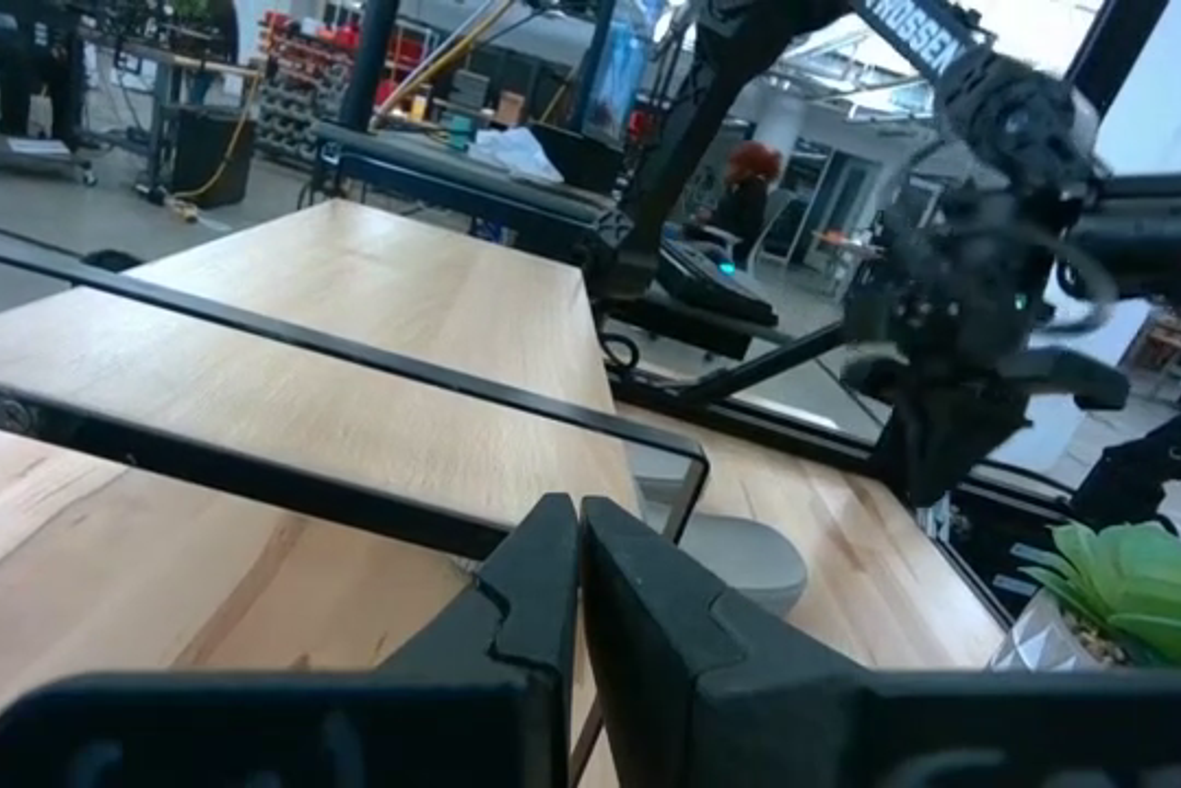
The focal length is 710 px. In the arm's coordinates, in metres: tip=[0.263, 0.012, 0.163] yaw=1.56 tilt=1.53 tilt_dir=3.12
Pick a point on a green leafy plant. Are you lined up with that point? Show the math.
Green leafy plant: at (1123, 576)
Where the gripper would land, going straight down: below the image
Offset right in the image ≈ 0.252 m
Offset up in the image ≈ 0.137 m
Image right, in the arm's axes = (cos(yaw), sin(yaw)) = (cos(1.56), sin(1.56)) = (0.011, 1.000)
Image up, in the arm's axes = (-sin(yaw), cos(yaw)) = (-1.000, 0.011)
Move = offset right × image right + offset up × image up = 0.252 × (0.011, 1.000) + 0.137 × (-1.000, 0.011) = (-0.134, 0.254) m
New position = tip + move = (0.263, 0.012) + (-0.134, 0.254) = (0.129, 0.266) m
Length of the move = √((-0.134)² + 0.254²) = 0.287 m
Lined up (within 0.02 m)? 0.287 ≥ 0.02, so no
